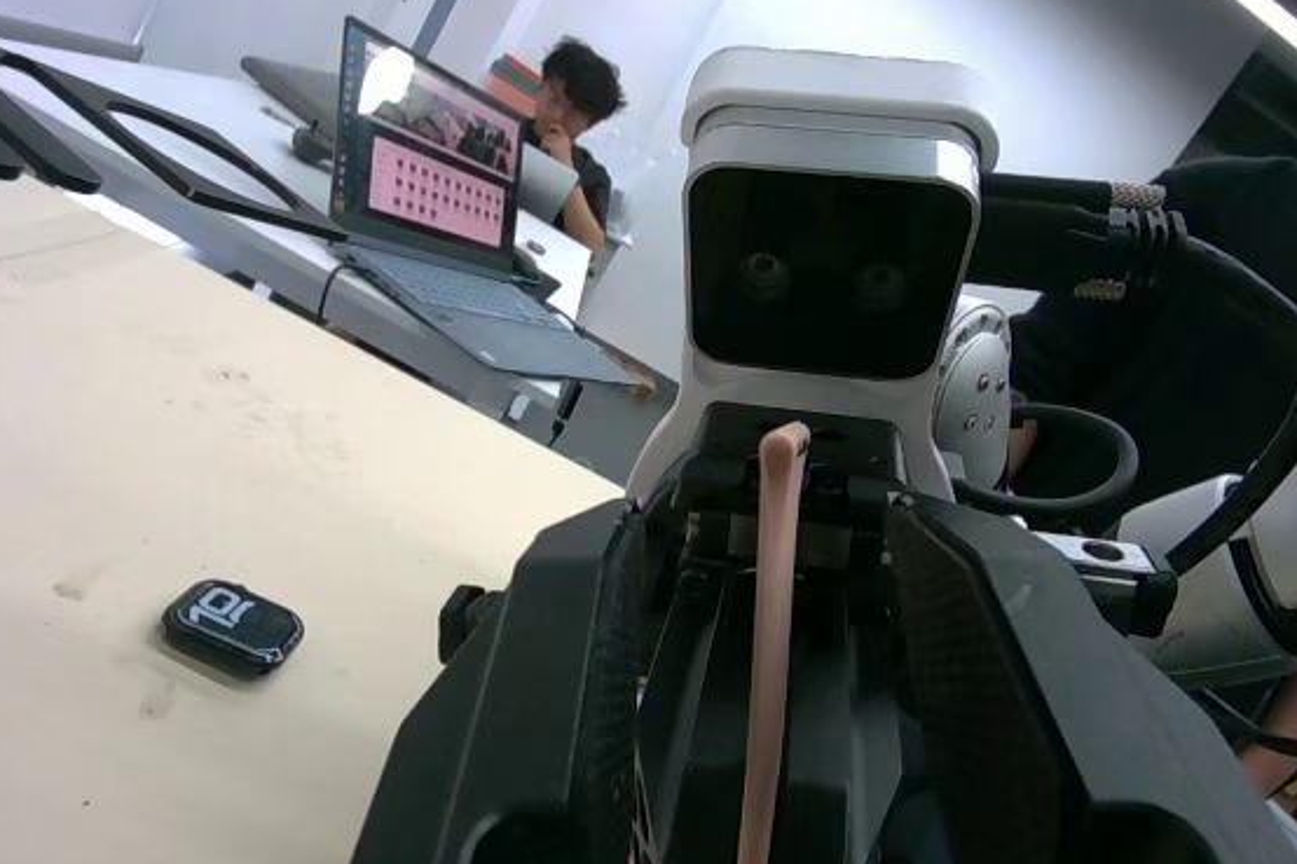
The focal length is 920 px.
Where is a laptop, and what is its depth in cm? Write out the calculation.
Position in the image: (427, 167)
Edge pixels: (360, 22), (514, 373)
Span in pixels = √((514 - 360)² + (373 - 22)²) = 383 px
Real span ≈ 39.0 cm
Distance = focal length · real span / span in pixels = 920 · 39.0 / 383 = 93.7 cm
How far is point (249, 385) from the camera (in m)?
0.492
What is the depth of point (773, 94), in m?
0.132
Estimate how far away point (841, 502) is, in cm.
14.3
